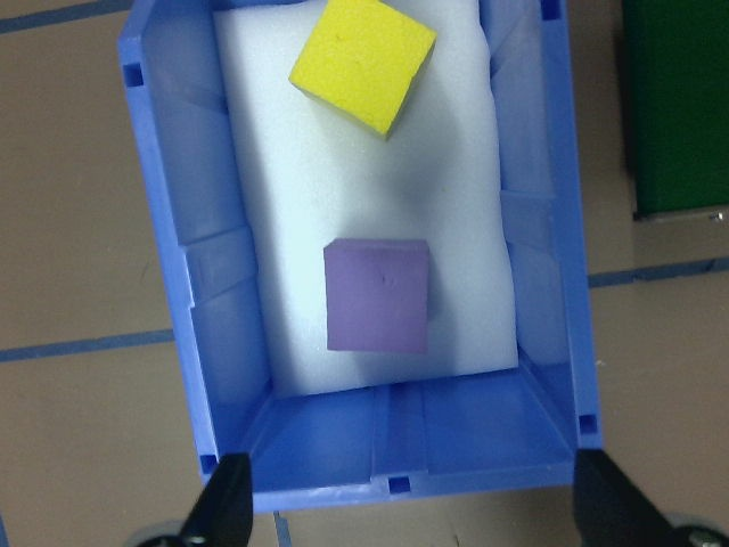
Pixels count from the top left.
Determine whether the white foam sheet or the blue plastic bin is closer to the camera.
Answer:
the blue plastic bin
